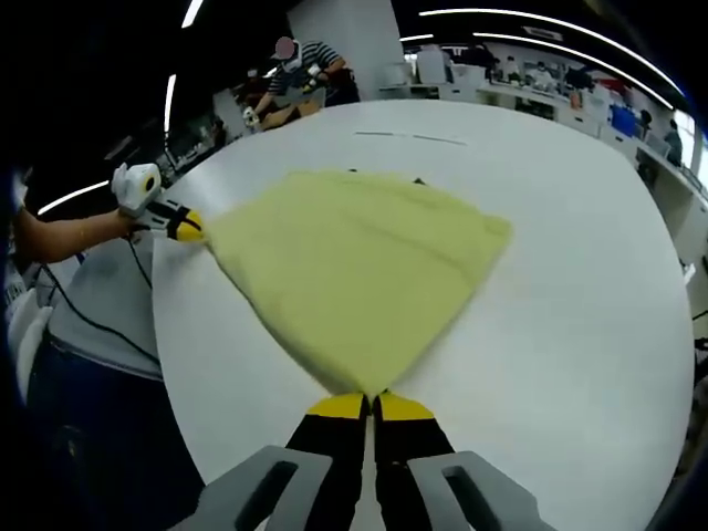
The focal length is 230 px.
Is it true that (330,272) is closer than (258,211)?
Yes

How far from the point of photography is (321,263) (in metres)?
0.193

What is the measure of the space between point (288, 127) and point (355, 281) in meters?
1.099

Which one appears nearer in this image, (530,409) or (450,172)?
(530,409)

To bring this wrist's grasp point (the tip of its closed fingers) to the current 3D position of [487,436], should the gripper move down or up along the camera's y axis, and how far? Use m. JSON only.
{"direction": "down", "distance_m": 0.029}

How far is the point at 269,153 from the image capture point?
1.948ft

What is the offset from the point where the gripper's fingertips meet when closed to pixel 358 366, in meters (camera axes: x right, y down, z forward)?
(-0.015, -0.007, 0.002)

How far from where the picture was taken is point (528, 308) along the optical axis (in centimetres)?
13.4

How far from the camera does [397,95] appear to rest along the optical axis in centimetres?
219.3

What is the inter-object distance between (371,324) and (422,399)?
0.185 ft

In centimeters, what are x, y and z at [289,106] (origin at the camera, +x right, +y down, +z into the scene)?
(-44.3, -102.0, 102.0)

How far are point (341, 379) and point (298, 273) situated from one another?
98 mm

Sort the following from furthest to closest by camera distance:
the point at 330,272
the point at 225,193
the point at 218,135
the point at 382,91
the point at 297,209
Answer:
1. the point at 218,135
2. the point at 382,91
3. the point at 225,193
4. the point at 297,209
5. the point at 330,272

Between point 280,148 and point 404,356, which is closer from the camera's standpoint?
point 404,356

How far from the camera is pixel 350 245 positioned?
0.199 m

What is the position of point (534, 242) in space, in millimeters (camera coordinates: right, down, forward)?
(148, -35, 165)

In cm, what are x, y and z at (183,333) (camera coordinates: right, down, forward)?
(-20.2, 5.6, 19.8)

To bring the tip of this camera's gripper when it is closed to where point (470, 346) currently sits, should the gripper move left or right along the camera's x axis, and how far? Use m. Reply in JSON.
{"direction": "right", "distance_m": 0.053}

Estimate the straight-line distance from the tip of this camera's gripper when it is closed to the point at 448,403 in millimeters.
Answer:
40

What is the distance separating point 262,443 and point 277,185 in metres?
0.371

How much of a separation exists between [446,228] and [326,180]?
0.192 metres

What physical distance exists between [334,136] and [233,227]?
39.4 centimetres

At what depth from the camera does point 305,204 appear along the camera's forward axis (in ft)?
0.886

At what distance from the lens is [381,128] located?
1.605ft

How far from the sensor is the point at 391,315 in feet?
0.482

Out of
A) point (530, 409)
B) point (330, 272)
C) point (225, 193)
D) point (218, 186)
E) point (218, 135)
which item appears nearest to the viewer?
point (530, 409)

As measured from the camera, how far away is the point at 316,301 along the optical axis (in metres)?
0.168
